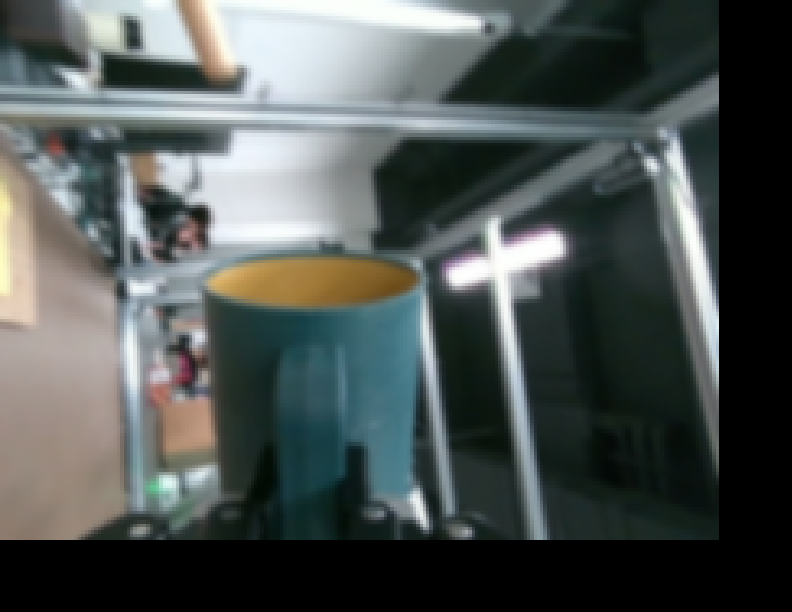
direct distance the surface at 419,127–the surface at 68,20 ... 536 mm
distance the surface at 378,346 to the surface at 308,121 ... 669 mm
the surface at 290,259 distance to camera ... 208 mm
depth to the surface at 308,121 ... 762 mm
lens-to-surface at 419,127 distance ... 835 mm
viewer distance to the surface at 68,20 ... 688 mm
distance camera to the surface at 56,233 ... 1036 mm
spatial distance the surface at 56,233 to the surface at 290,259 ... 1032 mm
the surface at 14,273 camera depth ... 711 mm
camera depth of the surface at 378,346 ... 146 mm
